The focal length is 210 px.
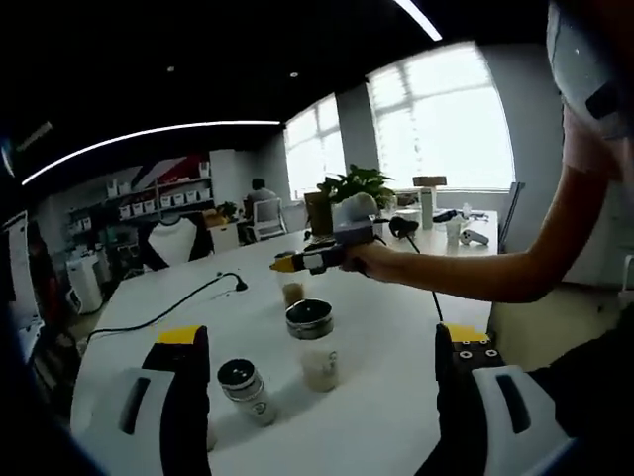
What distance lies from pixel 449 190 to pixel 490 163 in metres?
0.61

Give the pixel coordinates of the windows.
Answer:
(441, 124)

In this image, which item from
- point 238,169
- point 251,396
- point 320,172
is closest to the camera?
point 251,396

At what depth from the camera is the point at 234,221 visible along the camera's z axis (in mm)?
2883

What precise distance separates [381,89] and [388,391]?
3089 mm

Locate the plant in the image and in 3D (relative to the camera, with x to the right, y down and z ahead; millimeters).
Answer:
(359, 184), at (168, -241, 963)

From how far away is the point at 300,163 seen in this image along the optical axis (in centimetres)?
399.6

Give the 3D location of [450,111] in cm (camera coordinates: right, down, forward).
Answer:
(141.5, -138.7, 171.0)

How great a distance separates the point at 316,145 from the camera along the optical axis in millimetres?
3522

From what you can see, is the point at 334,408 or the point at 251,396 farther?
the point at 334,408

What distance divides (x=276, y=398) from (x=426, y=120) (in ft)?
8.81

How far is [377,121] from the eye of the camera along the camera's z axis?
2481 mm

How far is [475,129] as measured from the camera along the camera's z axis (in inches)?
61.55

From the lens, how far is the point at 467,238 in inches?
27.39

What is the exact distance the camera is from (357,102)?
256.6 centimetres

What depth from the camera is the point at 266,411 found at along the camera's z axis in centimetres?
16.6

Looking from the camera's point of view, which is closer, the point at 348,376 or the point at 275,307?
the point at 348,376

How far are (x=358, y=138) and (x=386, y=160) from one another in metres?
0.55

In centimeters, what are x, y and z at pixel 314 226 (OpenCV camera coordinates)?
(-5.5, -5.4, 123.4)
